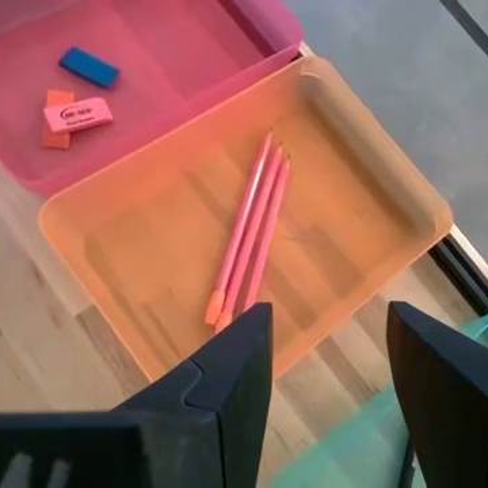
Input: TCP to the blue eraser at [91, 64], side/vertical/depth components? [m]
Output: 0.190m to the left / 0.071m up / 0.319m forward
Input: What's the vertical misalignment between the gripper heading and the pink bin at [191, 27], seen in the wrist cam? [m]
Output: 0.106m up
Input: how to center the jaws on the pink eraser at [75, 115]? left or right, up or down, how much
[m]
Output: 0.193m to the left / 0.029m up
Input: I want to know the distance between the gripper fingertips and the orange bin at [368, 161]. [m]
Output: About 0.313m
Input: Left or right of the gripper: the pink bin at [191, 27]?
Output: Left
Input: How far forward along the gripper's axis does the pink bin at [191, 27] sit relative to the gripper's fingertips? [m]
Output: About 0.380m
